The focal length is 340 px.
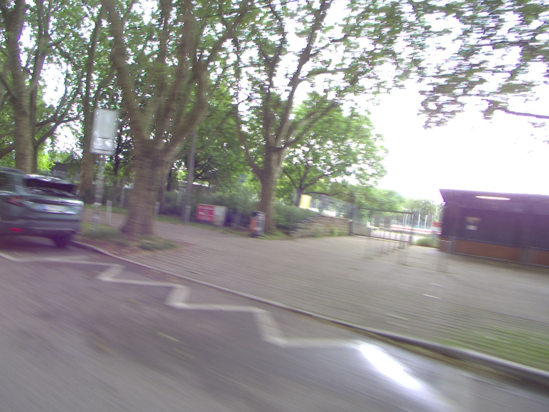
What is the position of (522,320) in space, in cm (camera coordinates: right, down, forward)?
(454, 201, 640)

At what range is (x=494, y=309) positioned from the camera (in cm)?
685

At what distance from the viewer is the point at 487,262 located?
16.0 meters

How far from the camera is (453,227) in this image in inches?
767

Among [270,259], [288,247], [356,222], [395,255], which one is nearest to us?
[270,259]

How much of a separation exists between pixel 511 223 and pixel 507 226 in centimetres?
25

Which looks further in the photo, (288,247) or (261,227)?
(261,227)

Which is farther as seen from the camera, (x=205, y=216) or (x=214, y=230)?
(x=205, y=216)

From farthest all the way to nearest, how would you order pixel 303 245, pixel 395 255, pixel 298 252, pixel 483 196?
pixel 483 196, pixel 395 255, pixel 303 245, pixel 298 252

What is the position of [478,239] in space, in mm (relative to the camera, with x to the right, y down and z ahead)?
(10967, 1740, 18851)

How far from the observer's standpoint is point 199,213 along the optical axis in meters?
18.2

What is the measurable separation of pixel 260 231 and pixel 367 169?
2098 cm

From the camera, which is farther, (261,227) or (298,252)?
(261,227)

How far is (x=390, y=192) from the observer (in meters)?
28.5

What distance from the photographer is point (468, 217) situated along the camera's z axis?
19121 millimetres

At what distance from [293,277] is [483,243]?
1551 centimetres

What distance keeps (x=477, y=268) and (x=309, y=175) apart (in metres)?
22.6

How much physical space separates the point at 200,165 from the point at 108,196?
14.2 m

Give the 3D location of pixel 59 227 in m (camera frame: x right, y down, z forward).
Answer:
(-4.67, 0.46, 7.10)

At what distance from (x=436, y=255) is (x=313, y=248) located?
7317 mm

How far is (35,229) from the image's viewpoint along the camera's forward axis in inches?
262

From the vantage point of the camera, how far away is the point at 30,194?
671cm

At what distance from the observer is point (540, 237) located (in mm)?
17615
